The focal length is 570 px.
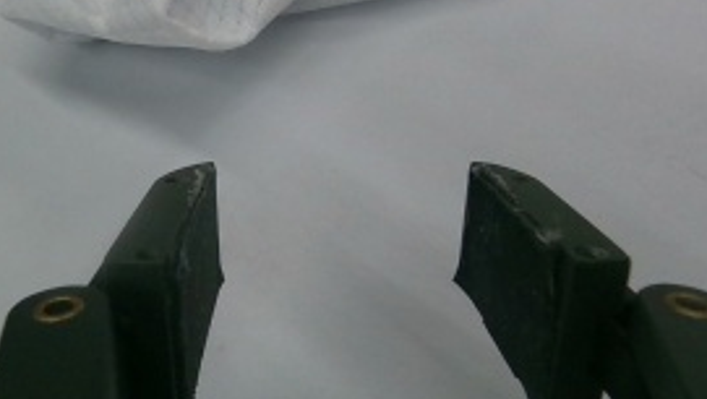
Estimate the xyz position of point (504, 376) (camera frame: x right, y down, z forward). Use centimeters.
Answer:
(3.5, 4.1, 13.6)

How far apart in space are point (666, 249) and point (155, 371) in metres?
0.129

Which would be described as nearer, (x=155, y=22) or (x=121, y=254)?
(x=121, y=254)

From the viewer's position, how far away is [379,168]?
0.543ft

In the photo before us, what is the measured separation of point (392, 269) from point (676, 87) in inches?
3.90

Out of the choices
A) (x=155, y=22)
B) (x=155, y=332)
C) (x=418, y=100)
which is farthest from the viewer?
(x=418, y=100)

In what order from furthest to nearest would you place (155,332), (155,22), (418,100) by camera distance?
1. (418,100)
2. (155,22)
3. (155,332)

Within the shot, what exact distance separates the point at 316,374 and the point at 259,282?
0.029 m

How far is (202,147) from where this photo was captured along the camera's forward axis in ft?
0.571

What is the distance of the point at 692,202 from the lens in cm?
15.3

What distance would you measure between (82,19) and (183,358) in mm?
123

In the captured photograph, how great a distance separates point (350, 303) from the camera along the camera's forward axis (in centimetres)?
14.7

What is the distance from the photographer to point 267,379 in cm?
14.0

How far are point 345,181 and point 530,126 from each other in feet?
0.183

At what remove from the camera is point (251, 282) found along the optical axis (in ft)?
0.500

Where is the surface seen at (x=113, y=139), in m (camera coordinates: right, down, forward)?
(-0.078, -0.019, 0.178)

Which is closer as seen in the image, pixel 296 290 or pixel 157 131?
pixel 296 290

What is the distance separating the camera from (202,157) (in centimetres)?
17.2

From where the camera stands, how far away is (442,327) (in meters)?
0.142

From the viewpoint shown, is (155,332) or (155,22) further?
(155,22)

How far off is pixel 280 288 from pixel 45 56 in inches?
5.10

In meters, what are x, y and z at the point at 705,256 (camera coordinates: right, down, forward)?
(0.086, 0.014, 0.146)

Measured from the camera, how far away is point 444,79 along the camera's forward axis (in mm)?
179
